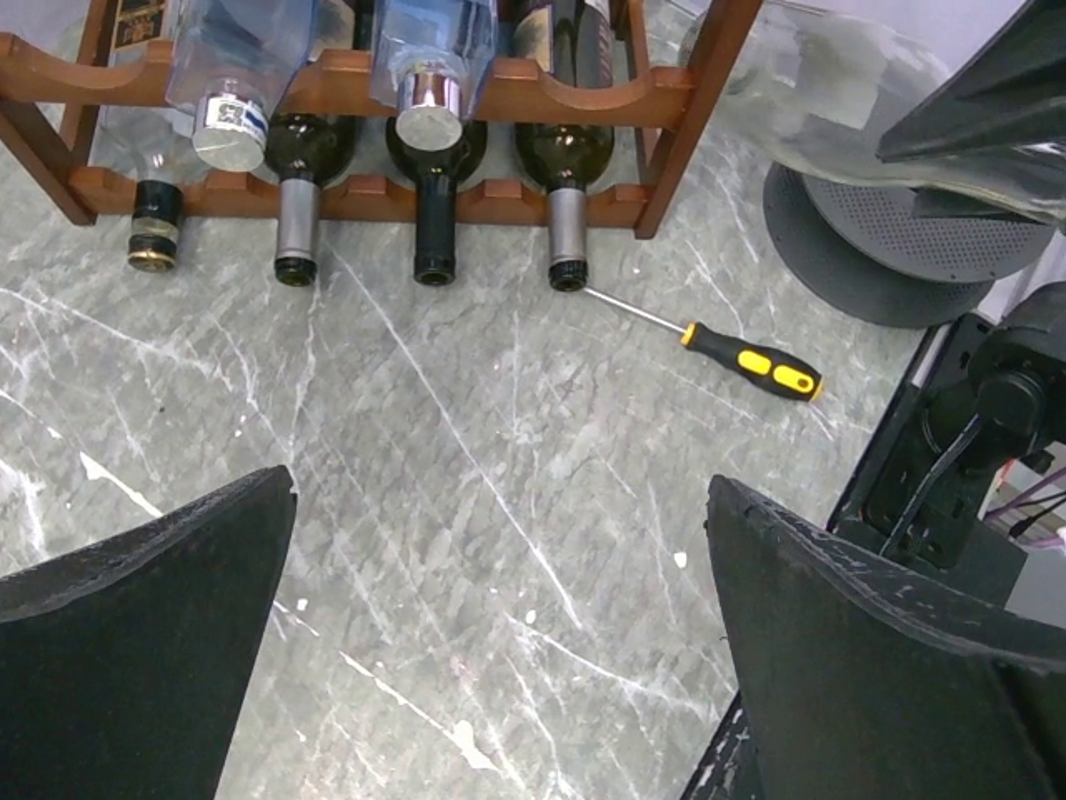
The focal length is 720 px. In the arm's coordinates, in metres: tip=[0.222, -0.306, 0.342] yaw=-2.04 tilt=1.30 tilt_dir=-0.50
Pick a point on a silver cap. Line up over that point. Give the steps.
Silver cap: pixel (428, 92)
Going straight down, the gripper lands at: (465, 638)
Error right in the image ≈ -0.034 m
Error up in the image ≈ 0.245 m
Image right, in the arm's axes = (cos(yaw), sin(yaw)) = (cos(-2.04), sin(-2.04)) = (-0.452, -0.892)
Image up, in the arm's axes = (-sin(yaw), cos(yaw)) = (0.892, -0.452)
Move = error right × image right + error up × image up = -0.034 × (-0.452, -0.892) + 0.245 × (0.892, -0.452) = (0.234, -0.080) m
Goal = tip + move = (0.222, -0.306) + (0.234, -0.080) = (0.456, -0.386) m
Length of the move = √(0.234² + (-0.080)²) = 0.247 m
Already lined up (within 0.02 m)? 0.247 ≥ 0.02, so no
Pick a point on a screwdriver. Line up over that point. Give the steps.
Screwdriver: pixel (757, 362)
Going straight down, the gripper lands at: (465, 638)
Error right in the image ≈ 0.195 m
Error up in the image ≈ 0.185 m
Image right, in the arm's axes = (cos(yaw), sin(yaw)) = (cos(-2.04), sin(-2.04)) = (-0.452, -0.892)
Image up, in the arm's axes = (-sin(yaw), cos(yaw)) = (0.892, -0.452)
Move = error right × image right + error up × image up = 0.195 × (-0.452, -0.892) + 0.185 × (0.892, -0.452) = (0.077, -0.258) m
Goal = tip + move = (0.222, -0.306) + (0.077, -0.258) = (0.299, -0.564) m
Length of the move = √(0.077² + (-0.258)²) = 0.269 m
Already lined up (within 0.02 m)? 0.269 ≥ 0.02, so no
